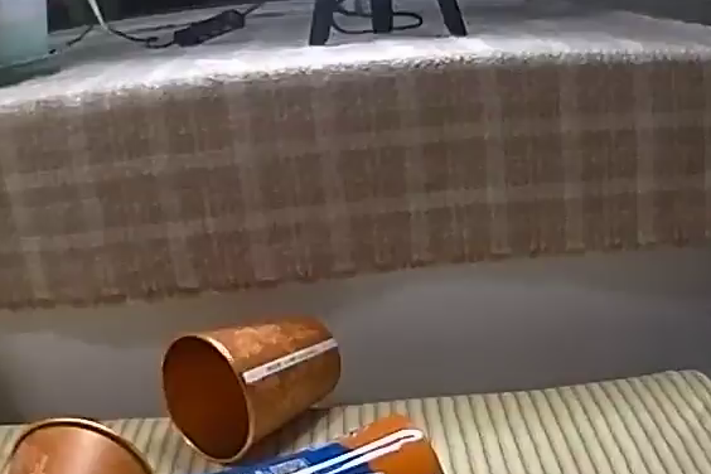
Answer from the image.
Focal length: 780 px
<question>Would panning the wrist camera slightly right bring the copper cup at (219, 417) nearer the image centre?</question>
<answer>no</answer>
<question>Which side should I shove the copper cup from, right or left, so it slides out of the frame across the more distant side edge?</question>
<answer>left</answer>
